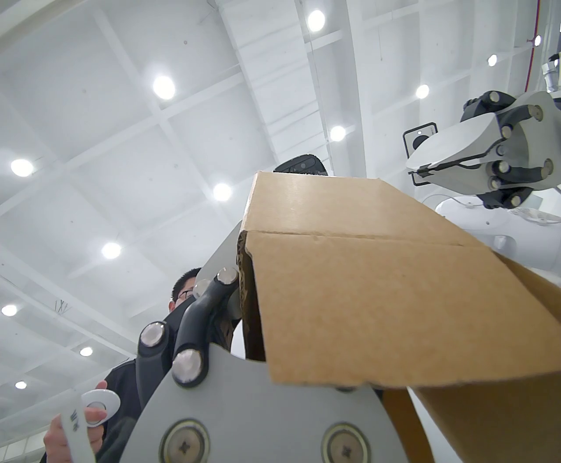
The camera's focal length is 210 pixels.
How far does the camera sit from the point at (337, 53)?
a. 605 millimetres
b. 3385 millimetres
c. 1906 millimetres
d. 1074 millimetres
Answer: b
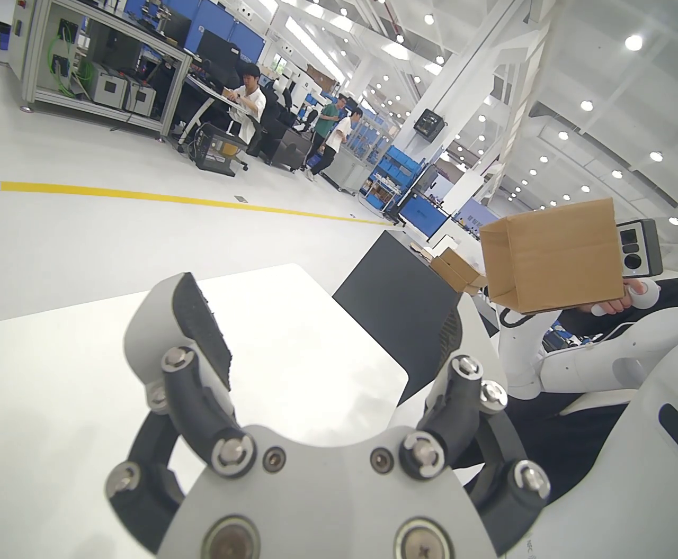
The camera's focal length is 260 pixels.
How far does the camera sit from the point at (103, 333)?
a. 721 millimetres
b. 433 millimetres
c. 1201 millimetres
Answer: b
